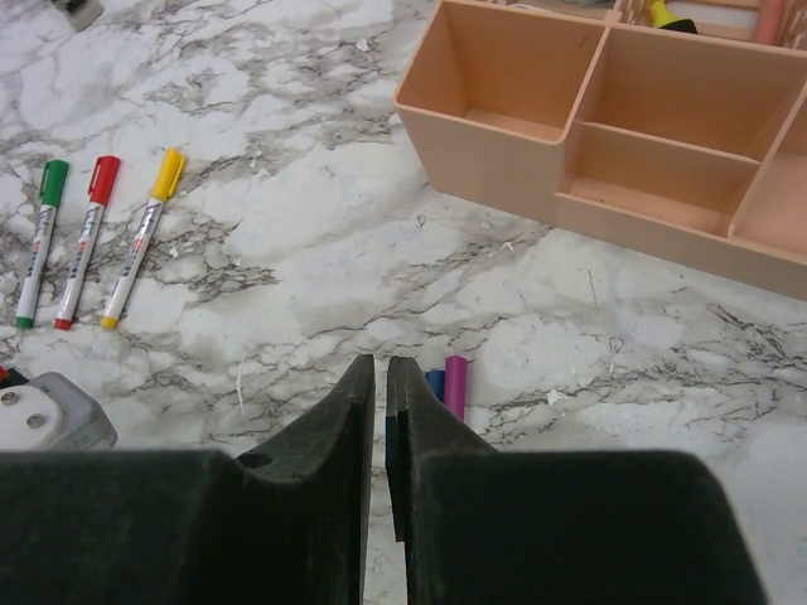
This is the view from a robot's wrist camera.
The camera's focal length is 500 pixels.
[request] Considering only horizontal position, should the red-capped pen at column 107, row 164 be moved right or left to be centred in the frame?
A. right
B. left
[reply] A
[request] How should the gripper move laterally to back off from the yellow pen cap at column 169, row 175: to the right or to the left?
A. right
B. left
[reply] A
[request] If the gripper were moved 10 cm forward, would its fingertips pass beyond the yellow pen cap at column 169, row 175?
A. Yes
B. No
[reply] B
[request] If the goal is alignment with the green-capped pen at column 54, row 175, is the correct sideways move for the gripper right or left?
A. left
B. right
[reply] A
